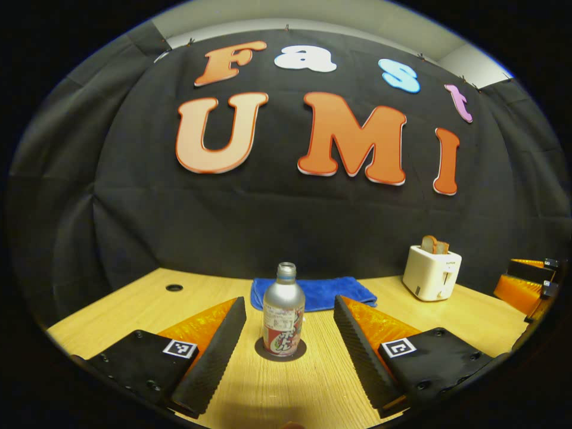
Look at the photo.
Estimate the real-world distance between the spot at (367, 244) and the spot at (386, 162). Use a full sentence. The 3D distance between the spot at (367, 244) and the spot at (386, 162) comes to 31.1 centimetres.
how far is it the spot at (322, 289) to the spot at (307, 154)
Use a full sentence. From the spot at (322, 289) to the spot at (307, 154) it is 43.0 centimetres.
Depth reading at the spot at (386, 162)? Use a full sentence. The spot at (386, 162) appears at a camera distance of 52.2 centimetres.
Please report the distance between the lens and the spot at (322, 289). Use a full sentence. The camera sees the spot at (322, 289) at a depth of 49.3 centimetres.
